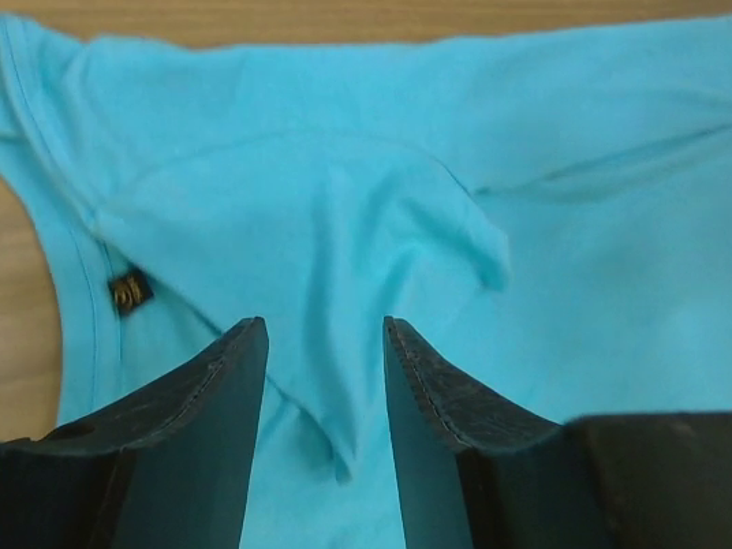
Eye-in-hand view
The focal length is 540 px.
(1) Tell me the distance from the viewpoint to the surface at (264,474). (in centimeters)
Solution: 24.6 cm
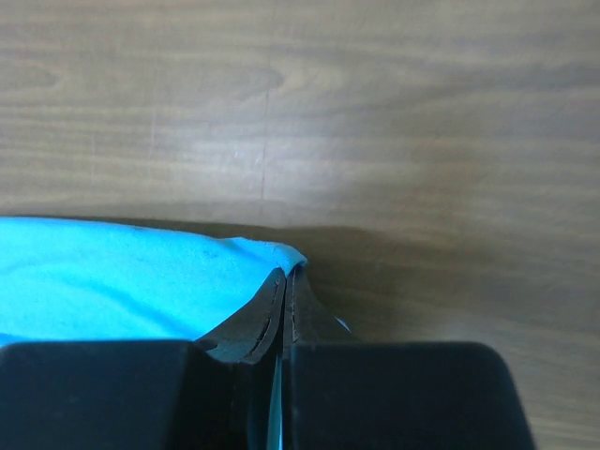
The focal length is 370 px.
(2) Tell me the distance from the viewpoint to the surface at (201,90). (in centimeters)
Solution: 19.4 cm
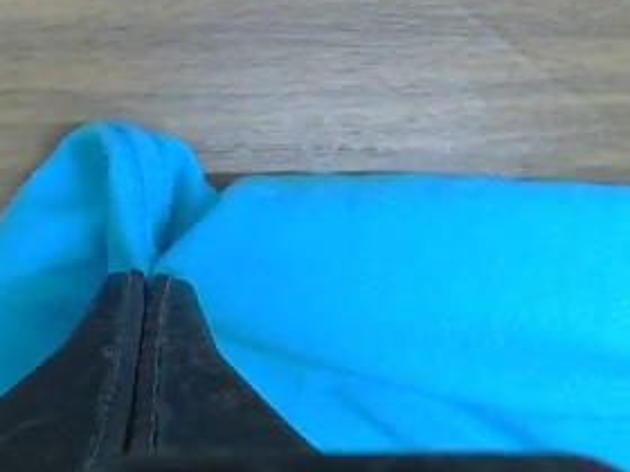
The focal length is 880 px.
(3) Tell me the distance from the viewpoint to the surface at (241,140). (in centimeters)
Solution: 17.2 cm
